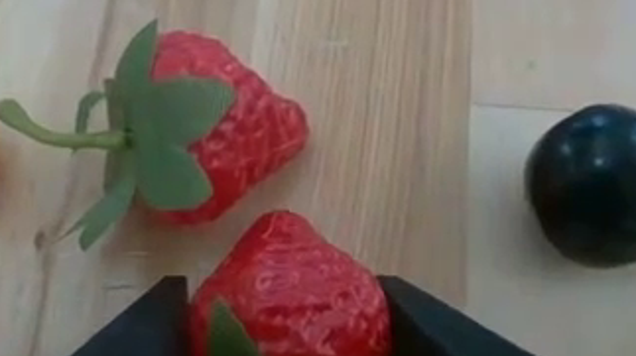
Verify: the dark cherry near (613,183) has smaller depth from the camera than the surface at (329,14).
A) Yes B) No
A) Yes

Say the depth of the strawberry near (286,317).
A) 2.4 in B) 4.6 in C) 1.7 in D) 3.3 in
D) 3.3 in

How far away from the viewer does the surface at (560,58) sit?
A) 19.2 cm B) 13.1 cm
B) 13.1 cm

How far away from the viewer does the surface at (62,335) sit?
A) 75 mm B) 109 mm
B) 109 mm

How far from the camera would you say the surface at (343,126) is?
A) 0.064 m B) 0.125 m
B) 0.125 m

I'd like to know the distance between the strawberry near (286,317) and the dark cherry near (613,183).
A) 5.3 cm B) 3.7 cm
A) 5.3 cm

